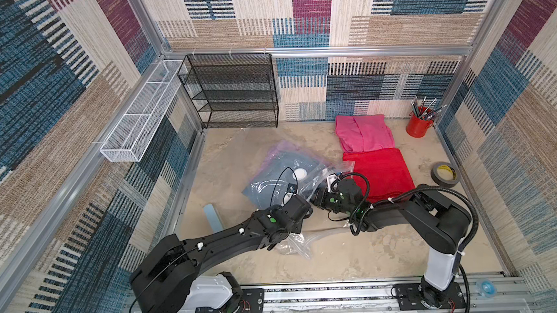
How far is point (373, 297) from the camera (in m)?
0.766
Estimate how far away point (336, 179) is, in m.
0.852
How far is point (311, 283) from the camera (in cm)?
89.3
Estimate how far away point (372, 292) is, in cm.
78.6
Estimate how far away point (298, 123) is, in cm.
126.0
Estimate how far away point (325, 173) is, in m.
0.843
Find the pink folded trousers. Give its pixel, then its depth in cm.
(358, 133), 110.6 cm
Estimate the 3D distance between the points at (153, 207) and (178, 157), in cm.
24.9
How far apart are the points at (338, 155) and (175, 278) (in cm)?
79.0
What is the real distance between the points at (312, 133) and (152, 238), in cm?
76.3
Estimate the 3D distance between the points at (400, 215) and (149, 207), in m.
0.834
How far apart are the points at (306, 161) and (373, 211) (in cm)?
36.9
